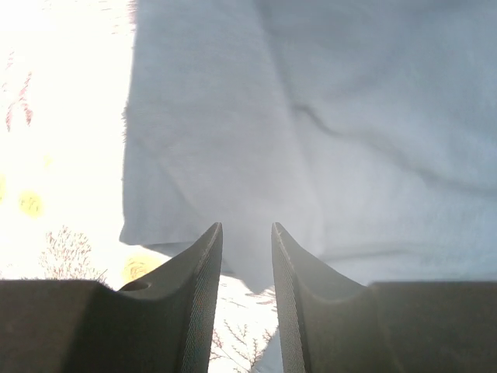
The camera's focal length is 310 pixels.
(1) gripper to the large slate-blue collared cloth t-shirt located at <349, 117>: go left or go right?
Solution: Right
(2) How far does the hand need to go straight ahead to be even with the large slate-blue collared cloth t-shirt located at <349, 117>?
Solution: About 8.0 cm
